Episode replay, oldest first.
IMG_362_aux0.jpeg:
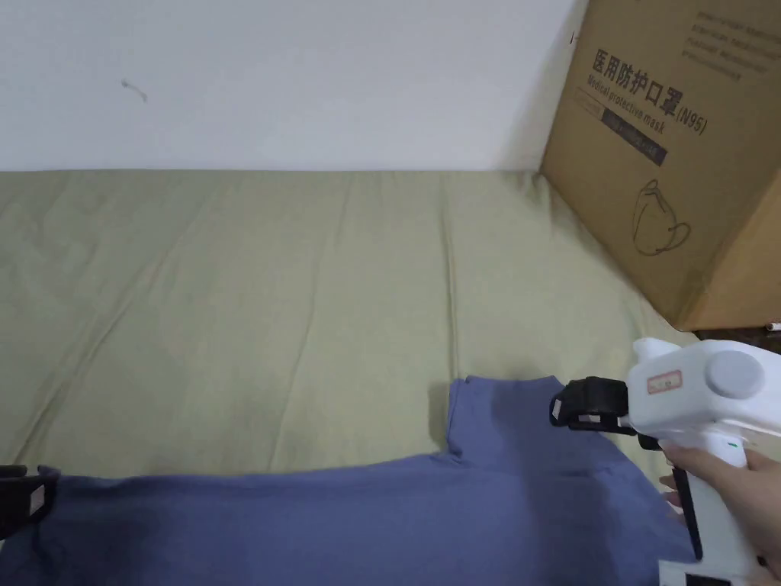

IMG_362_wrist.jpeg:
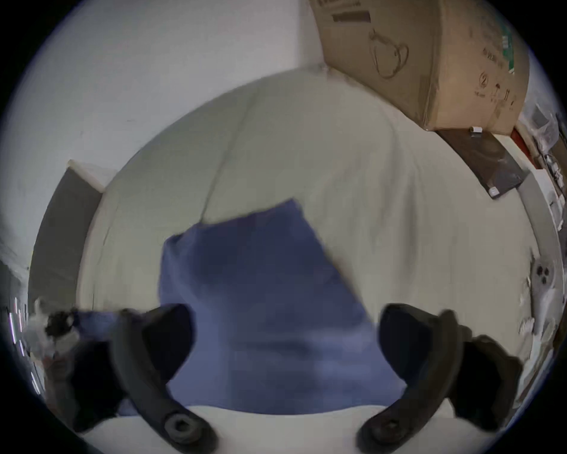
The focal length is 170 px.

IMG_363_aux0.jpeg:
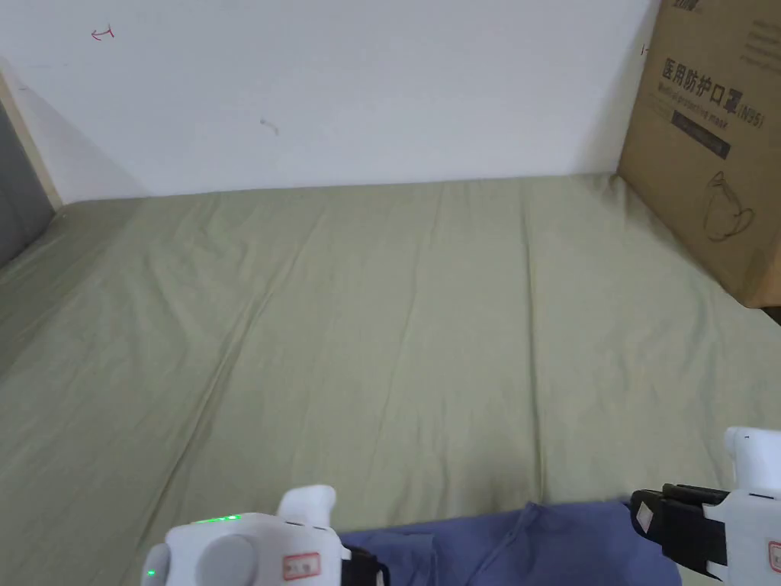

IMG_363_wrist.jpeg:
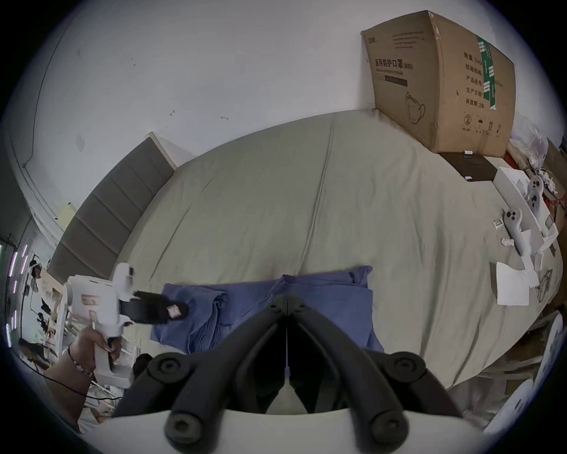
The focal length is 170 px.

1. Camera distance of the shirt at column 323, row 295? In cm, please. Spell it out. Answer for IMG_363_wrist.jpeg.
Twenty-five centimetres
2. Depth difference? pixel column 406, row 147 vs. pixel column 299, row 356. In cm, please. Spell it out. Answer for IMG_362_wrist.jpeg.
Seven centimetres
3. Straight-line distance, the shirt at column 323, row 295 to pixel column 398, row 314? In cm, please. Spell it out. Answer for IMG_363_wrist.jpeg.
Thirteen centimetres
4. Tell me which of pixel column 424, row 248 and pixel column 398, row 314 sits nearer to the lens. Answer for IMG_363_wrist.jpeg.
Pixel column 398, row 314
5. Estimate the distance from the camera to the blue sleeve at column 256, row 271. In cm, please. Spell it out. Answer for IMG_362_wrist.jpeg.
Seventeen centimetres
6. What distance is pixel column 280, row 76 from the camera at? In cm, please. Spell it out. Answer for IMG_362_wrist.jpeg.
Forty-seven centimetres
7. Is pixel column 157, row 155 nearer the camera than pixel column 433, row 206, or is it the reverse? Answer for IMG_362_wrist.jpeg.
Pixel column 433, row 206
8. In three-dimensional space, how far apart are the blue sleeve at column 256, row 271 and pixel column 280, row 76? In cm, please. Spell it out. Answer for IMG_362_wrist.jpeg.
Sixty-seven centimetres
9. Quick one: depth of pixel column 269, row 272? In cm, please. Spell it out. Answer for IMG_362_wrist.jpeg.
Seventeen centimetres
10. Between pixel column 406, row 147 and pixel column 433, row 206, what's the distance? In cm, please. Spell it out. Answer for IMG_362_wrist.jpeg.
Eleven centimetres
